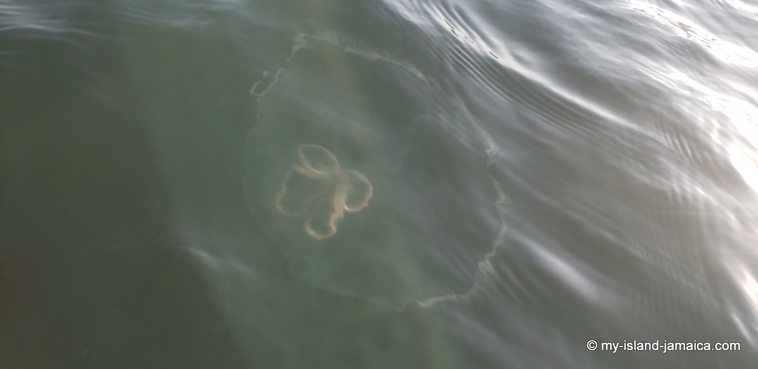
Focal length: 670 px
Give the 3D distance separating the surface at (300,178) and the translucent jellyfish bell at (372,175). Use metres. Reply in plain English.
In the real scene, the surface at (300,178) and the translucent jellyfish bell at (372,175) are separated by 0.064 meters, point to point.
Which has the larger distance to the camera, the translucent jellyfish bell or the surface at (697,111)? Reply in plain English.
Comparing the translucent jellyfish bell with the surface at (697,111), the object at greater depth is the surface at (697,111).
Is the camera more than 0.4 meters away from the surface at (300,178)? Yes or no?
Yes
Give the 3D distance separating the surface at (697,111) and the surface at (615,96). Use metres. Reply in plain English.
Taking depth into account, the surface at (697,111) and the surface at (615,96) are 0.092 meters apart.
